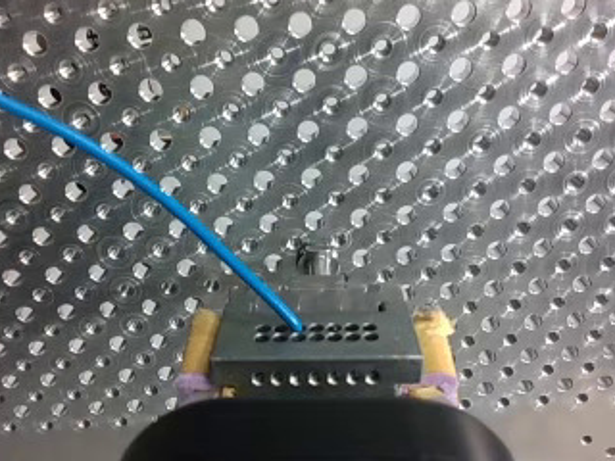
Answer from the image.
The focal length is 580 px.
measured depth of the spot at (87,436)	31.1 cm.
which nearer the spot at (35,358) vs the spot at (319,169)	The spot at (319,169).
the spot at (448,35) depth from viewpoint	22.3 cm.
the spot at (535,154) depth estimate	24.3 cm.
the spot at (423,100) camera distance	23.3 cm.
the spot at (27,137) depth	24.1 cm.
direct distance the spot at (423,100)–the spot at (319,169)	5.1 cm.
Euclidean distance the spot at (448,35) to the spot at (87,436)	26.8 cm.
